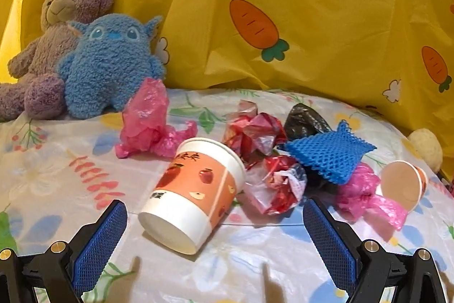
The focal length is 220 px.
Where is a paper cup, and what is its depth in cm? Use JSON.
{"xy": [196, 190], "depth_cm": 15.7}
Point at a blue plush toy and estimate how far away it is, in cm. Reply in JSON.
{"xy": [112, 60], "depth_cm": 31.6}
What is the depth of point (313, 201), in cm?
10.1
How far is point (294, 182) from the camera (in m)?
0.20
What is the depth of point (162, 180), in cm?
16.7
